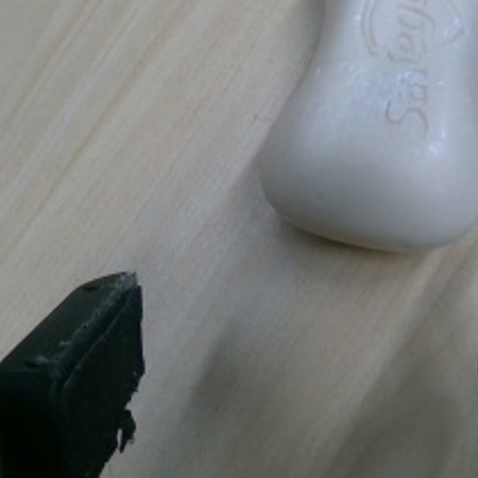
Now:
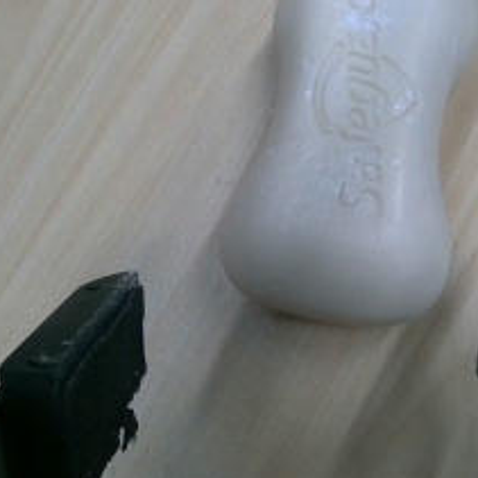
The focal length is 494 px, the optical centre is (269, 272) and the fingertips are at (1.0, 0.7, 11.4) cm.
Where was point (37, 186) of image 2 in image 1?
[75, 116]
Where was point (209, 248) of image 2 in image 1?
[245, 179]
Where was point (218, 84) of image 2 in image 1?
[259, 27]
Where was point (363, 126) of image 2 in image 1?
[410, 50]
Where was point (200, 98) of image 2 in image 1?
[241, 39]
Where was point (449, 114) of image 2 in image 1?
out of view
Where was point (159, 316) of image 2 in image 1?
[191, 244]
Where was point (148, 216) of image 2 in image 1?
[185, 147]
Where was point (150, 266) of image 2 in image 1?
[186, 194]
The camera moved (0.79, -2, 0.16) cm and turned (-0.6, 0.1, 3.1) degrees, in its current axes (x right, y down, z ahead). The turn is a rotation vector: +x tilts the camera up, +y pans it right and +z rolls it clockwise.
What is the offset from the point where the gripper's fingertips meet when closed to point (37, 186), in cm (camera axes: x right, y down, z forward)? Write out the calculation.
Same point in image 1: (75, 116)
Lens distortion: small
Corrected for the turn = (75, 116) rotated by (0.6, -0.1, -3.1) degrees = (65, 121)
Parallax in y = 121 − 186 = -65 px
Pixels from centre = 121 − 272 = -151 px
Depth = (focal length × move down − pixels from centre × move ahead) ÷ parallax = (494 × (-2) − (-151) × 0.16) ÷ (-65) = (-988 − (-24.16)) ÷ (-65) = -963.84 ÷ (-65) = 14.8 cm
Right of the camera = (x − centre x) × depth ÷ focal length = (37 − 269) × 14.8 ÷ 494 = -7.0 cm
Down from the camera = (y − centre y) × depth ÷ focal length = (186 − 272) × 14.8 ÷ 494 = -2.6 cm
Offset = (right, down, depth) − fingertips = (-7.0, -2.6, 14.8) − (1.0, 0.7, 11.4) = (-8.0, -3.3, 3.4) cm
If I closed now, would that point be between the fingertips? no
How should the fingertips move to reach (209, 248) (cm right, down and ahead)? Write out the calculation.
Same point in image 1: (245, 179)
Lens distortion: small
Corrected for the turn = (245, 179) rotated by (0.6, -0.1, -3.1) degrees = (239, 175)
Parallax in y = 175 − 248 = -73 px
Pixels from centre = 175 − 272 = -97 px
Depth = (focal length × move down − pixels from centre × move ahead) ÷ parallax = (494 × (-2) − (-97) × 0.16) ÷ (-73) = (-988 − (-15.52)) ÷ (-73) = -972.48 ÷ (-73) = 13.3 cm
Right of the camera = (x − centre x) × depth ÷ focal length = (209 − 269) × 13.3 ÷ 494 = -1.6 cm
Down from the camera = (y − centre y) × depth ÷ focal length = (248 − 272) × 13.3 ÷ 494 = -0.6 cm
Offset = (right, down, depth) − fingertips = (-1.6, -0.6, 13.3) − (1.0, 0.7, 11.4) = (-2.6, -1.3, 1.9) cm
If I closed now, would that point be between the fingertips? no
